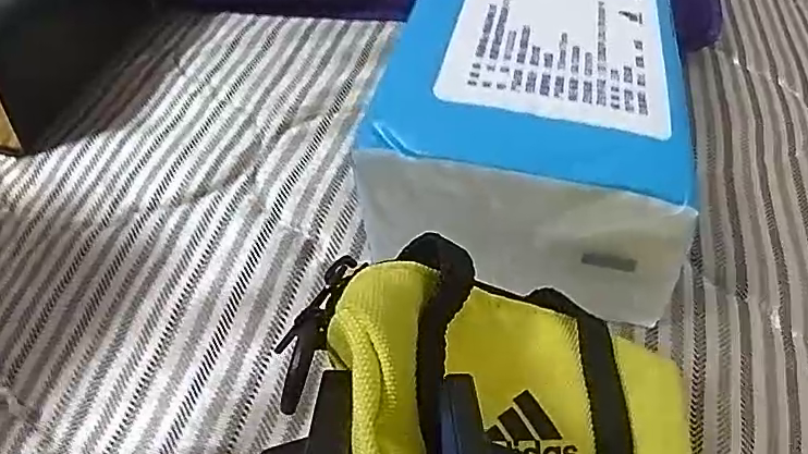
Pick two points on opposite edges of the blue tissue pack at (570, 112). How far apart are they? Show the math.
Real size ≈ 8.6 cm
Edges: (386, 66), (691, 143)
Size in pixels = √((691 - 386)² + (143 - 66)²) = 315 px
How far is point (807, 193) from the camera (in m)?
0.230
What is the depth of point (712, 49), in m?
0.295
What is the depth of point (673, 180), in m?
0.155
